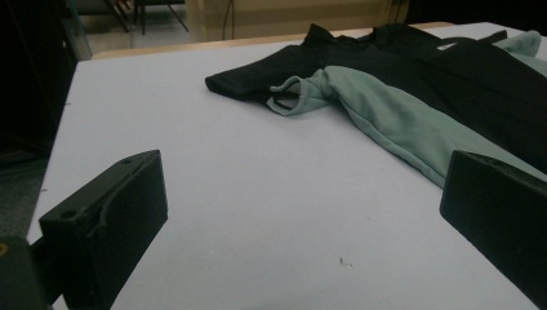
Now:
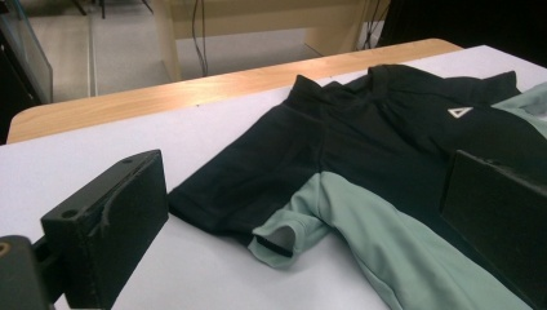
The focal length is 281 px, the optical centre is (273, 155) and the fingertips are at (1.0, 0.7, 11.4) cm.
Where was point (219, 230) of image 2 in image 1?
[245, 93]
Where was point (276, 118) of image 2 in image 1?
[291, 50]
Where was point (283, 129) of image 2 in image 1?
[297, 55]
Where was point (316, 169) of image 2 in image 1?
[321, 67]
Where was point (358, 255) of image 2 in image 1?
[347, 102]
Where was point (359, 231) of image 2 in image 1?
[347, 86]
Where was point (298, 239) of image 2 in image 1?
[303, 87]
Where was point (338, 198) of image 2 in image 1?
[335, 73]
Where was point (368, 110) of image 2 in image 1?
[368, 46]
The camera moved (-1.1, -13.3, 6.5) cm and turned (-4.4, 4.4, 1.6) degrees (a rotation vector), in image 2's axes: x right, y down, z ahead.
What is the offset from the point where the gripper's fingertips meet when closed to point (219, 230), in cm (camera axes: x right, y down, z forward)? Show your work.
Match in image 1: (245, 93)
Lens distortion: small
With the camera's turn undone = (245, 93) rotated by (4.4, -4.4, -1.6) degrees = (220, 70)
Parallax in y = 70 − 230 = -160 px
Pixels from centre = 70 − 155 = -85 px
Depth = (focal length × move down − pixels from centre × move ahead) / parallax = (281 × (-13.3) − (-85) × 6.5) / (-160) = (-3737.3 − (-552.5)) / (-160) = -3184.8 / (-160) = 19.9 cm
Right of the camera = (x − centre x) × depth / focal length = (219 − 273) × 19.9 / 281 = -3.8 cm
Down from the camera = (y − centre y) × depth / focal length = (230 − 155) × 19.9 / 281 = 5.3 cm
From the fingertips = (right, down, depth) − fingertips = (-3.8, 5.3, 19.9) − (1.0, 0.7, 11.4) = (-4.8, 4.6, 8.5) cm
Would closing now pinch that exact spot? no
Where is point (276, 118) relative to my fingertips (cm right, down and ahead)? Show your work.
Match in image 1: (291, 50)
Lens distortion: small
With the camera's turn undone = (291, 50) rotated by (4.4, -4.4, -1.6) degrees = (266, 25)
Parallax in y = 25 − 118 = -93 px
Pixels from centre = 25 − 155 = -130 px
Depth = (focal length × move down − pixels from centre × move ahead) / parallax = (281 × (-13.3) − (-130) × 6.5) / (-93) = (-3737.3 − (-845)) / (-93) = -2892.3 / (-93) = 31.1 cm
Right of the camera = (x − centre x) × depth / focal length = (276 − 273) × 31.1 / 281 = 0.3 cm
Down from the camera = (y − centre y) × depth / focal length = (118 − 155) × 31.1 / 281 = -4.1 cm
From the fingertips = (right, down, depth) − fingertips = (0.3, -4.1, 31.1) − (1.0, 0.7, 11.4) = (-0.7, -4.8, 19.7) cm
Would closing now pinch that exact spot? no
